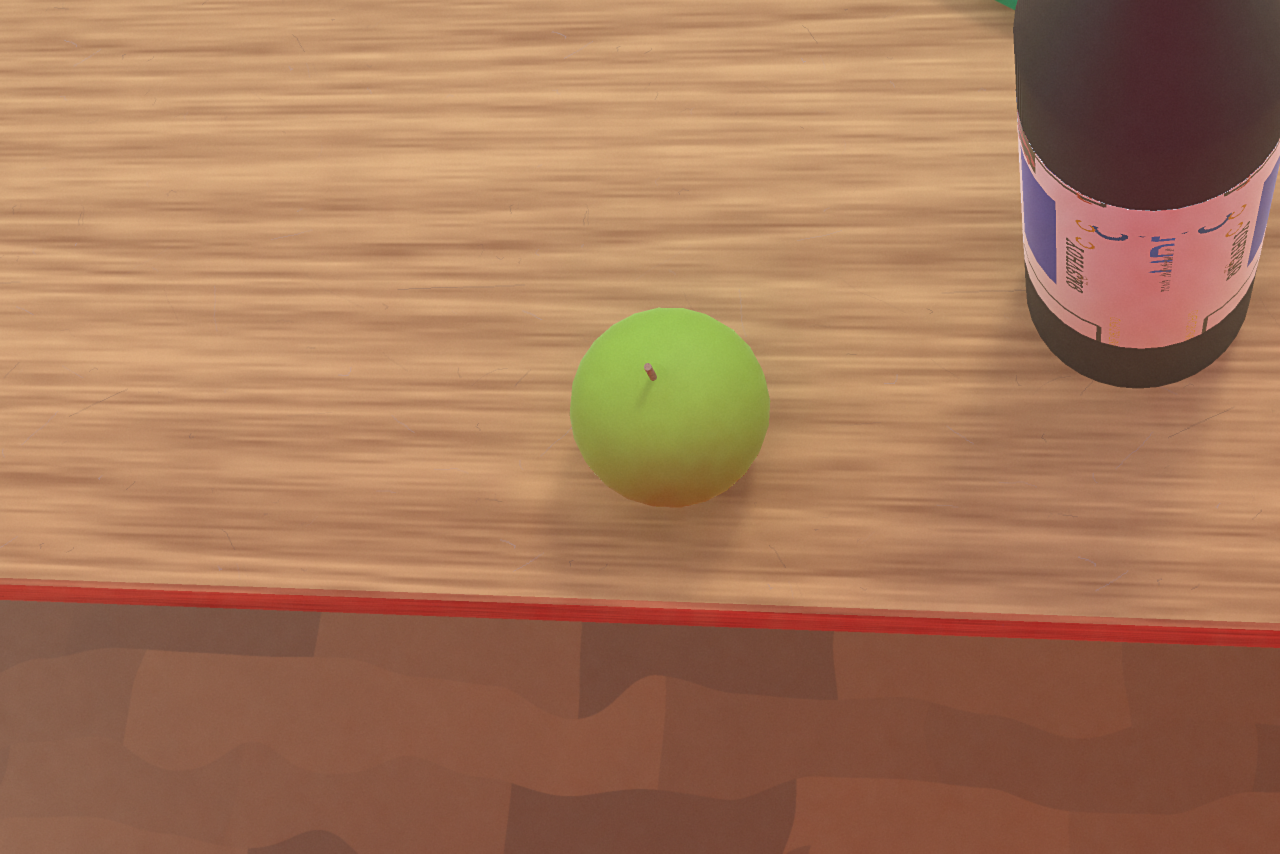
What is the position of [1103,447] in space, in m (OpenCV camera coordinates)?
(0.157, 0.007, 0.736)

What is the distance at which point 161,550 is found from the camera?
788 millimetres

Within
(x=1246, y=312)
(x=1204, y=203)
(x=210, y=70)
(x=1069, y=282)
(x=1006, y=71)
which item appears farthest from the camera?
(x=210, y=70)

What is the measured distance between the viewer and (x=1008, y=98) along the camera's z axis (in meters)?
0.78

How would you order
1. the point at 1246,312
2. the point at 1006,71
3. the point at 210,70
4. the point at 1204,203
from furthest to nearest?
1. the point at 210,70
2. the point at 1006,71
3. the point at 1246,312
4. the point at 1204,203

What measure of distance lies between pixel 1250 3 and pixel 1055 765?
3.253ft

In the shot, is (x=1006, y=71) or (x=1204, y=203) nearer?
(x=1204, y=203)

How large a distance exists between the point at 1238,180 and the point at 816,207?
8.38 inches

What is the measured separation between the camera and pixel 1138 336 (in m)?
0.69

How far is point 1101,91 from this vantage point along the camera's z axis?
1.831 feet

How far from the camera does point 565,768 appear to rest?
1527 mm

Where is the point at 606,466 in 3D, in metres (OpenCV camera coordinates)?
(-0.011, 0.013, 0.719)

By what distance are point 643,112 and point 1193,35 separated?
303mm

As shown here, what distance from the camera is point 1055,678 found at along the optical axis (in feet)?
4.87

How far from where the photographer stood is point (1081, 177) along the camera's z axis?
23.46 inches

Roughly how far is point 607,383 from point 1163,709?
0.86m

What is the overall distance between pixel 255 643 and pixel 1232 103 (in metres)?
1.16

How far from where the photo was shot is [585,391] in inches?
28.30

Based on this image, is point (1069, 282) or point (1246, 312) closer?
point (1069, 282)

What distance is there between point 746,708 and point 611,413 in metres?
0.84

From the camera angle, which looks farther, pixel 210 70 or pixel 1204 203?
pixel 210 70

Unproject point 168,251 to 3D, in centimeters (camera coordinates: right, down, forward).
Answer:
(-17.9, -6.7, 82.7)

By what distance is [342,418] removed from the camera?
31.16 inches
